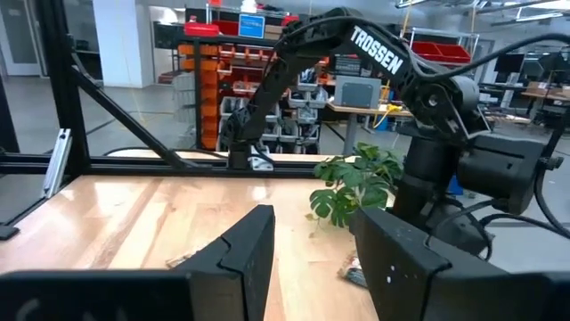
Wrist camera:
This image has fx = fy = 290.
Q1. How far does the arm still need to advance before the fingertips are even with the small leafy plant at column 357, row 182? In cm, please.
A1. 37 cm.

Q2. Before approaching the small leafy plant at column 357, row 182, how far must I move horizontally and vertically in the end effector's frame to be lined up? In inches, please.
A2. Right 5 in, down 6 in.

